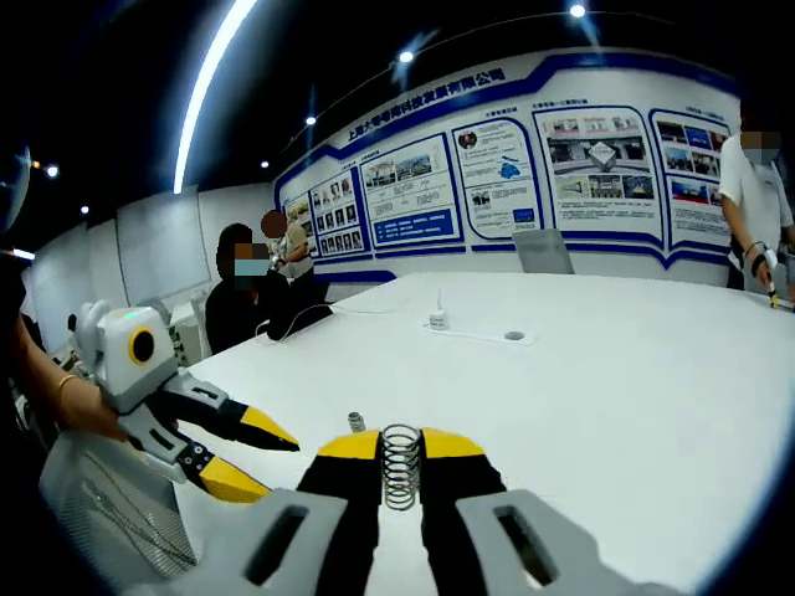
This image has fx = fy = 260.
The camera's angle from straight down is 76°.
